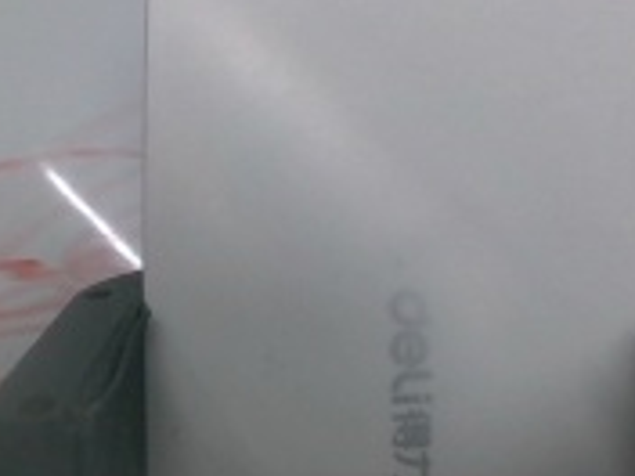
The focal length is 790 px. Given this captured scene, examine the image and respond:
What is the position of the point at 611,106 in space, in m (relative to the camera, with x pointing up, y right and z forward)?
(0.015, 0.034, 0.092)

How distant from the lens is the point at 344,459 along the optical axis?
8.4cm

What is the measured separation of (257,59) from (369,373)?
3.8cm

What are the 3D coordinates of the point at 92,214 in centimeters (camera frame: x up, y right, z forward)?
(0.5, -4.7, 16.4)

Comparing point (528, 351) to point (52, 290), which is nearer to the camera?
point (528, 351)

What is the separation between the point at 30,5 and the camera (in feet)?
0.578

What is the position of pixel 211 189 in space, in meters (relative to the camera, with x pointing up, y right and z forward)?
(0.005, -0.012, 0.090)

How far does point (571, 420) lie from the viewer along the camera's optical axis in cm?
8.6

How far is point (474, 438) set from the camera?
0.085m

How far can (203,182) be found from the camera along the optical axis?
90 mm

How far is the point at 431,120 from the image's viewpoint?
0.297ft

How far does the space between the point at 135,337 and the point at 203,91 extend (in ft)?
0.096

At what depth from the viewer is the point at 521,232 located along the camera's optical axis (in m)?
0.089

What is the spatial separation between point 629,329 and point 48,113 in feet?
0.424

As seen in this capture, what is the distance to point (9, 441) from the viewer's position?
68 mm

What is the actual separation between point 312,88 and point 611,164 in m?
0.036

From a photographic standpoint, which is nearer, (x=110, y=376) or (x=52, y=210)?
(x=110, y=376)

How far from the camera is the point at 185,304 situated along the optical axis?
88 mm

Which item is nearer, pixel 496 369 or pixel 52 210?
pixel 496 369
